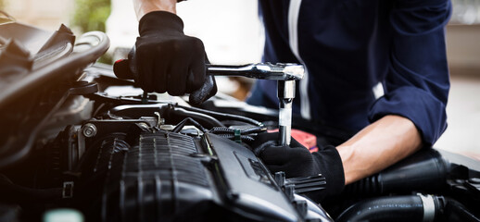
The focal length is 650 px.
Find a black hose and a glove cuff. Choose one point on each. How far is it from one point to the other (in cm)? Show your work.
Black hose: at (406, 176), depth ≈ 117.5 cm
Glove cuff: at (331, 168), depth ≈ 108.1 cm
Difference across the image ≈ 15.1 cm
Depth difference = 117.5 − 108.1 = 9.4 cm
Total distance = √(difference across the image² + depth difference²) = √(15.1² + 9.4²) = 17.8 cm
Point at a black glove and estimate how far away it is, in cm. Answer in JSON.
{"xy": [168, 59], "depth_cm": 97.4}
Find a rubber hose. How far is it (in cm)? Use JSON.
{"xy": [224, 116], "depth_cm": 119.4}
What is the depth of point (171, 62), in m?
0.979
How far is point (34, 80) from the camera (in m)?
0.768
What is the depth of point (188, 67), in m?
0.995
